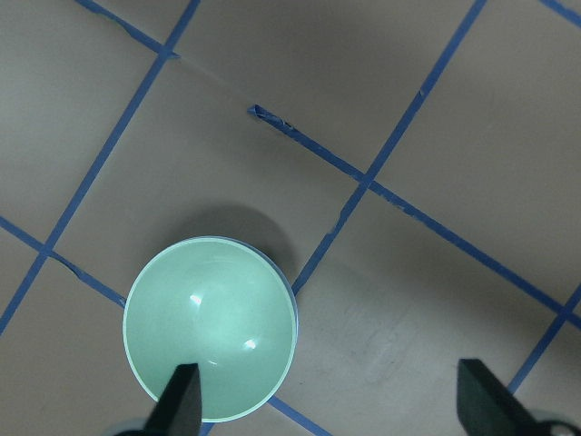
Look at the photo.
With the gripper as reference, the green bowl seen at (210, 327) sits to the left.
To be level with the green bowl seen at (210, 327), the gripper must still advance 25 centimetres.
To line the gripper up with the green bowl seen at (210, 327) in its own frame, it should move 10 centimetres left and 8 centimetres down.
